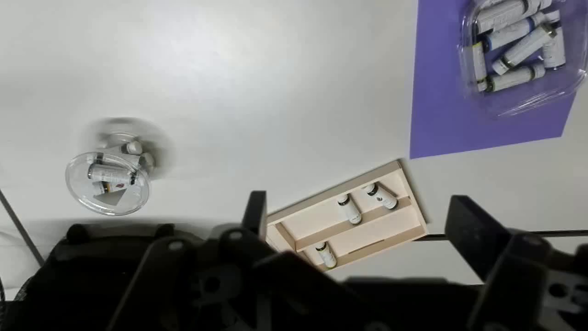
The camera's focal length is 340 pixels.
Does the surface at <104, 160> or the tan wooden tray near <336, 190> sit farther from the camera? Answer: The tan wooden tray near <336, 190>, by depth.
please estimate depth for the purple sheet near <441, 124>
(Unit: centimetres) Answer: Close to 55.6 cm.
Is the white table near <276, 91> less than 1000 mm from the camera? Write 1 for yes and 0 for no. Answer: 1
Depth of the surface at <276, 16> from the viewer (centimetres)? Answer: Around 45.2 cm.
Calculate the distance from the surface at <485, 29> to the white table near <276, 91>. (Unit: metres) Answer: About 0.299 m apart.
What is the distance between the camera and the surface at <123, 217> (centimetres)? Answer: Around 63.2 cm.
